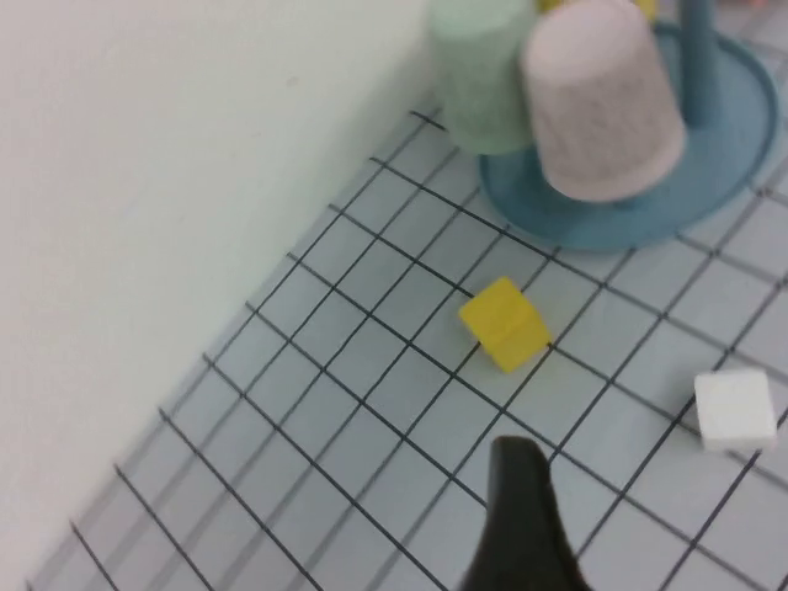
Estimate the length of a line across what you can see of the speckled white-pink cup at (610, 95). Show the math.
True size ~ 7.3 cm
Edge pixels: (529, 117), (669, 80)
Apparent size = sqrt((669 - 529)**2 + (117 - 80)**2) = 145 px
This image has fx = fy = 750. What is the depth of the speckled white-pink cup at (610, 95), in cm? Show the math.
Distance from the camera = focal length * true size / apparent size = 750 * 7.3 / 145 = 37.8 cm
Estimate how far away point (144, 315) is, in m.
0.560
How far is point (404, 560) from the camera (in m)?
0.458
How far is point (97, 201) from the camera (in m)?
0.491
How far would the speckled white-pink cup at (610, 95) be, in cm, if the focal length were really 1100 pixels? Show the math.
Distance from the camera = focal length * true size / apparent size = 1100 * 7.3 / 145 = 55.4 cm
